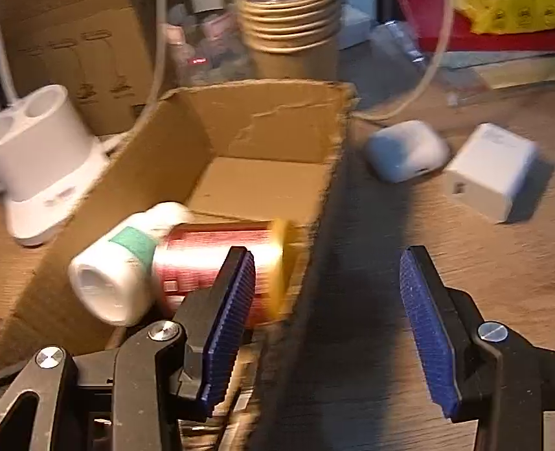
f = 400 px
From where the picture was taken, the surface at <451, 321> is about 8.4 centimeters away.
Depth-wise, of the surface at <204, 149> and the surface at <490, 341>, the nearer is the surface at <490, 341>.
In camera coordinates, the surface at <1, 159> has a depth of 26.2 centimeters.
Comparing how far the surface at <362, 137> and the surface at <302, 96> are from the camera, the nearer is the surface at <302, 96>.
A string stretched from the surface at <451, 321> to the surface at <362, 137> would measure 23.1 centimeters.
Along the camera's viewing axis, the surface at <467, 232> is 22.7 centimeters out.
